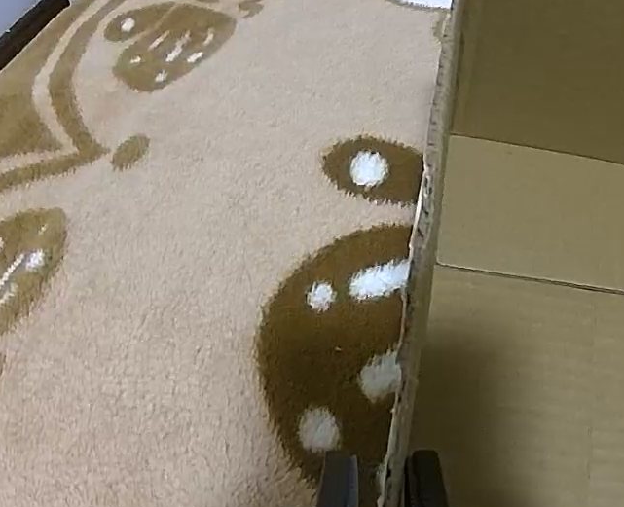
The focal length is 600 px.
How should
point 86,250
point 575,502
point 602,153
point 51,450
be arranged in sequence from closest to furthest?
1. point 575,502
2. point 51,450
3. point 602,153
4. point 86,250

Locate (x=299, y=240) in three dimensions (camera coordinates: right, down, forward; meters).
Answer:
(-0.005, -0.005, 0.258)

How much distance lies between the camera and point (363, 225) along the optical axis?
257 mm

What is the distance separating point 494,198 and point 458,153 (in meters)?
0.028

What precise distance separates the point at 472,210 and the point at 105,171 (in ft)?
0.615

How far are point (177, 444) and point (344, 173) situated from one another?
140mm

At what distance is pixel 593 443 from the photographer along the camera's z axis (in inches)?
7.50

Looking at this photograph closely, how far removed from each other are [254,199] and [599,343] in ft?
0.529

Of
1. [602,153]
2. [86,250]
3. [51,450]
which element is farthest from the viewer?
[86,250]

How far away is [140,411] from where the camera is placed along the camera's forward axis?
0.224 metres

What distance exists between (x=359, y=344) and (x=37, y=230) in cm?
18.0

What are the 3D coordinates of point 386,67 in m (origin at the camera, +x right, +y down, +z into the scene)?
(0.039, -0.102, 0.315)

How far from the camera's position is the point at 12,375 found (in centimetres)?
24.3

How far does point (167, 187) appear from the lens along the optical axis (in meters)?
0.288

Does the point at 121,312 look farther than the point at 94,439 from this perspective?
Yes

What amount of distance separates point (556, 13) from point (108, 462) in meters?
0.238

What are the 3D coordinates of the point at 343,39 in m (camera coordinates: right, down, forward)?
(0.016, -0.125, 0.336)

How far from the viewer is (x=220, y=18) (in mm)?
373

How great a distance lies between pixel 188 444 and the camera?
0.214 metres

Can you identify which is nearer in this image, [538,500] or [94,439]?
[538,500]

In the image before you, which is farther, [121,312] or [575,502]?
[121,312]

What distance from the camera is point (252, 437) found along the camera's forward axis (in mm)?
212

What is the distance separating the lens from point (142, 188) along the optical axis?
29.2 centimetres
